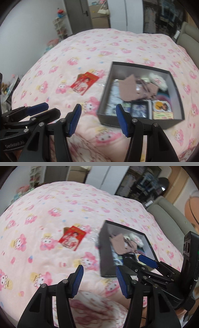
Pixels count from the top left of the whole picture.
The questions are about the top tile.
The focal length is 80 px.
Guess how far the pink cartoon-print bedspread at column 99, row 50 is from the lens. 0.58 m
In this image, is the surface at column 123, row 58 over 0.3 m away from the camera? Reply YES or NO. YES
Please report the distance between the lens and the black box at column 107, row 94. 0.27 m
